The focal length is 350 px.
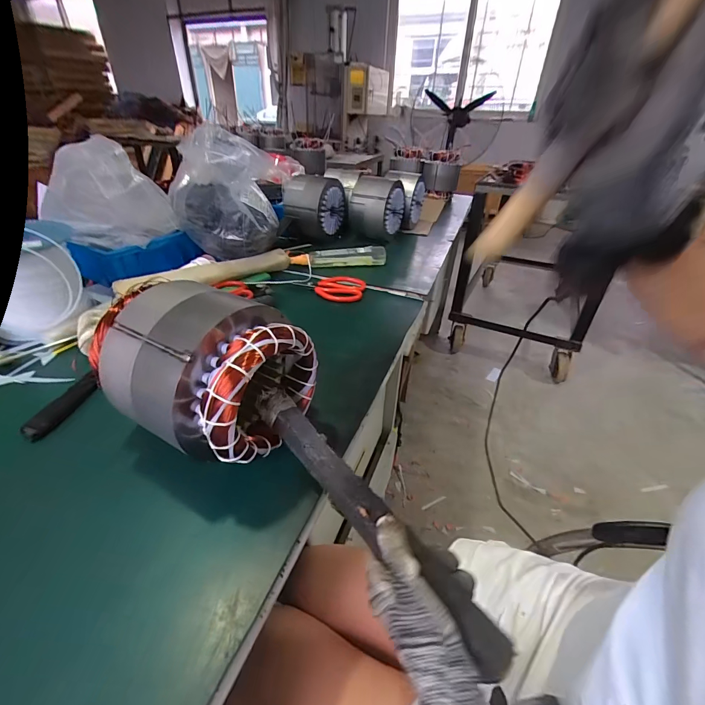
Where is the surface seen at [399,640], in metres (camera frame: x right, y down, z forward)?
(0.034, 0.207, 0.253)

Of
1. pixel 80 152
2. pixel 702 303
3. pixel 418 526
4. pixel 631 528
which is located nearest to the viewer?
pixel 702 303

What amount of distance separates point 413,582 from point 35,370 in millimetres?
534

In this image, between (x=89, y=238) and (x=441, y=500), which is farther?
(x=441, y=500)

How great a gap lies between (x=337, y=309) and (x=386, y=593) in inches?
17.62

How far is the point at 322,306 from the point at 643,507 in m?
1.29

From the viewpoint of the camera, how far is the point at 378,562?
0.30m

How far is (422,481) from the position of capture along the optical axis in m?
1.19

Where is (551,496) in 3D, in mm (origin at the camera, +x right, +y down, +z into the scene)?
(661, 477, 1163)

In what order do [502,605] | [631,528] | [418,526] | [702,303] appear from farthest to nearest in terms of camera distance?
[418,526]
[631,528]
[502,605]
[702,303]

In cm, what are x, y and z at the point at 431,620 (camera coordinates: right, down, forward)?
(5.5, 18.7, 24.5)

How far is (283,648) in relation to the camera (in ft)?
1.38

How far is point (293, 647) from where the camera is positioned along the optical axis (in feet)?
1.36

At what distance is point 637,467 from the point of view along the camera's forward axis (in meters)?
1.26

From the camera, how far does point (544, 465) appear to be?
1274mm

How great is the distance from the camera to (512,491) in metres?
1.18

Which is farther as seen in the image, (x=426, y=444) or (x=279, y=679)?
(x=426, y=444)

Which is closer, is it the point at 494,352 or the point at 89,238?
the point at 89,238

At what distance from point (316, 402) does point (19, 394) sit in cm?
36.3

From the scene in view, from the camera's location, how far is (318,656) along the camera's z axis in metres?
0.40

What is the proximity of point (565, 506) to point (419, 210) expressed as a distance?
1102mm

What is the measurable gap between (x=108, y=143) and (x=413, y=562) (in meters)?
0.75

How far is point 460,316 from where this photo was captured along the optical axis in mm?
1704
